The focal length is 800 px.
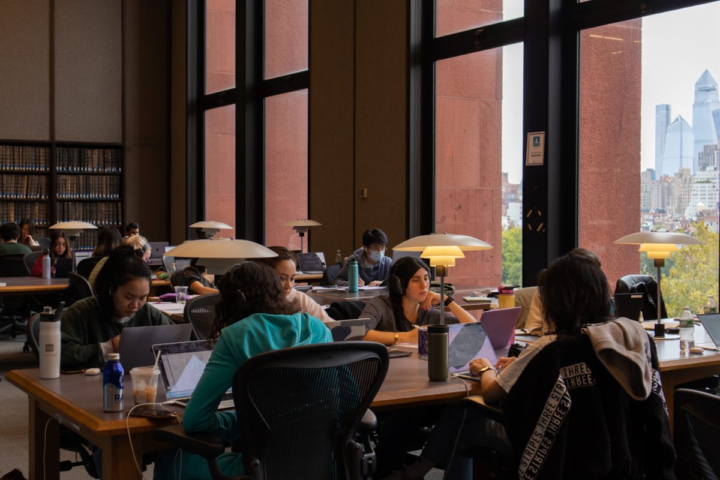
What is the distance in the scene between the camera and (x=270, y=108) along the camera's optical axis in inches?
382

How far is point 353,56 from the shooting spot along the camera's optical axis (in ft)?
26.5

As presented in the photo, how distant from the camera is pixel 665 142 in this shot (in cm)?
541

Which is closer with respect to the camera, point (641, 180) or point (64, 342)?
point (64, 342)

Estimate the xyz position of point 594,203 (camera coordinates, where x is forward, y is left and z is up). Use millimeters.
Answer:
(5969, -1746, 271)

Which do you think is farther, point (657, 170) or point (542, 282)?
point (657, 170)

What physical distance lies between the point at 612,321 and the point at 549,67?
13.0 ft

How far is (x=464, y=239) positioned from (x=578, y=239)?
3.15 m

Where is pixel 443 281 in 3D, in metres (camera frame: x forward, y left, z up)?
(3.18, -0.33, -0.17)

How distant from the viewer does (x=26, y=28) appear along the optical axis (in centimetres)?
1045

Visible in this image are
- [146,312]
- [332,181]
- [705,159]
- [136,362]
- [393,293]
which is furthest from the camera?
[332,181]

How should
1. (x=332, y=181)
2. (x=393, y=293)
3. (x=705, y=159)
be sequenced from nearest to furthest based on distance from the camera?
1. (x=393, y=293)
2. (x=705, y=159)
3. (x=332, y=181)

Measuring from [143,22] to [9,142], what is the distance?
2.51 metres

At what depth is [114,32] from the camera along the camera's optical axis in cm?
1108

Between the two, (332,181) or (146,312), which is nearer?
(146,312)

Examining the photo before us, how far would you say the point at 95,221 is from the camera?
11.0 meters

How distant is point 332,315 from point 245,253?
238 cm

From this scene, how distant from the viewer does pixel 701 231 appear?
5180 mm

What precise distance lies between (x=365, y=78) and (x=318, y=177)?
1.29 metres

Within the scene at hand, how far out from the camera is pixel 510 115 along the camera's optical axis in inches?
258

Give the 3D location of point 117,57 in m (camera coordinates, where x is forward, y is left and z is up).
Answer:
(11.12, 3.36, 2.54)

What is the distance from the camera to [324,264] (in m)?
8.11

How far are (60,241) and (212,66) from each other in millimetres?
3779
